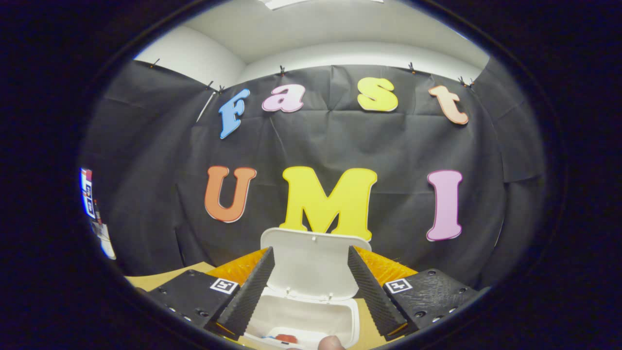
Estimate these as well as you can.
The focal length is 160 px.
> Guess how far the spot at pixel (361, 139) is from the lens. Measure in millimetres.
around 559 mm
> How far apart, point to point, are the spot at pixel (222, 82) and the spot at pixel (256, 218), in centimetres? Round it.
around 164 cm
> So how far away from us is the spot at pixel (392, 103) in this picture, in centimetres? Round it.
around 53 cm
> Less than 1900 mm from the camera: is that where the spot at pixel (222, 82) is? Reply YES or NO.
YES
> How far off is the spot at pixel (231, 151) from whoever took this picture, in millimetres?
around 703 mm
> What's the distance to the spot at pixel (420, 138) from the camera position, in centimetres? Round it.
around 49 cm
